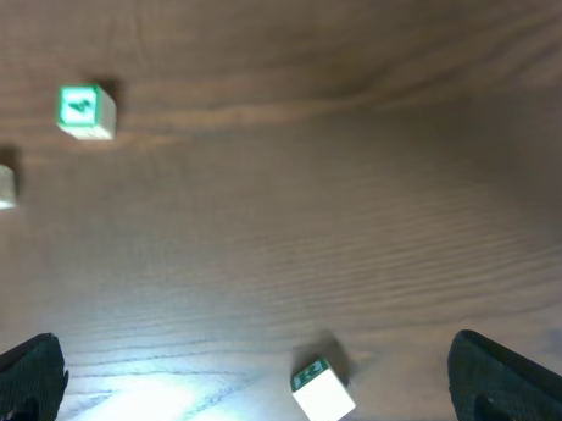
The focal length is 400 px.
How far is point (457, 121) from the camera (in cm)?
29.7
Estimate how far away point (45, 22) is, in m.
0.314
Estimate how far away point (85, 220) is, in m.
0.301
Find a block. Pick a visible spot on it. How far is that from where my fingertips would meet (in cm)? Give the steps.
Where the fingertips would meet: pixel (249, 363), depth ≈ 9.5 cm
Block: pixel (324, 402), depth ≈ 25.6 cm
Ahead = object depth - fingertip depth = 25.6 - 9.5 = 16.1 cm
Right of the fingertips ≈ 4.9 cm
Down from the fingertips ≈ 8.5 cm
Distance = sqrt(ahead^2 + right^2 + down^2) = sqrt(16.1^2 + 4.9^2 + 8.5^2) = 18.9 cm
